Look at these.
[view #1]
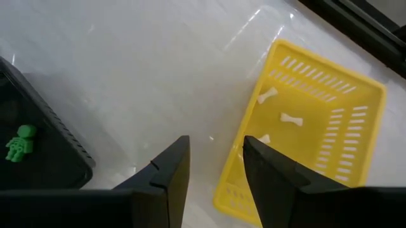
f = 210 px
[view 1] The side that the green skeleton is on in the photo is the left.
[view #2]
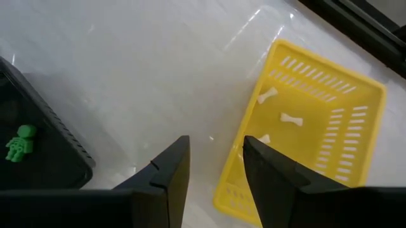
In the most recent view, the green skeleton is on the left.
